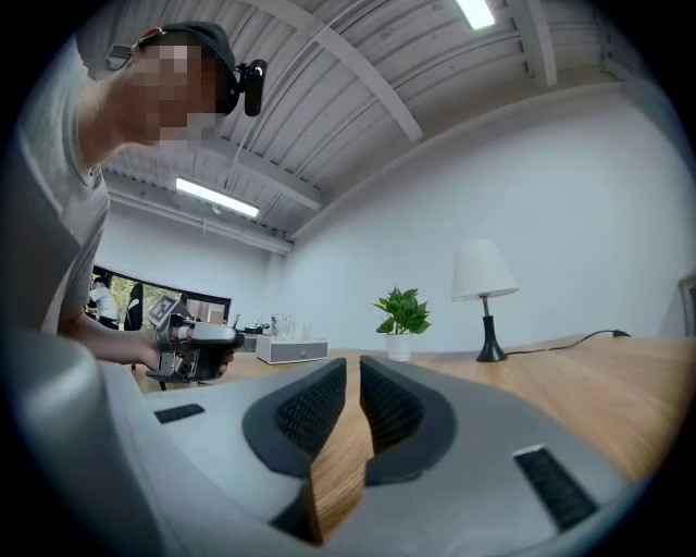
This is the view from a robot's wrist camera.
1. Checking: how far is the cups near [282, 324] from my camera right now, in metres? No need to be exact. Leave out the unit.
0.55
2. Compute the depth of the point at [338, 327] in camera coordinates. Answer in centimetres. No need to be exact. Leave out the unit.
186
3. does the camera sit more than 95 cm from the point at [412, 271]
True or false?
true
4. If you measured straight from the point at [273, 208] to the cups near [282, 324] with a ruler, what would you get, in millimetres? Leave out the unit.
3101
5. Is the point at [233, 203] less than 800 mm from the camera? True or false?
false
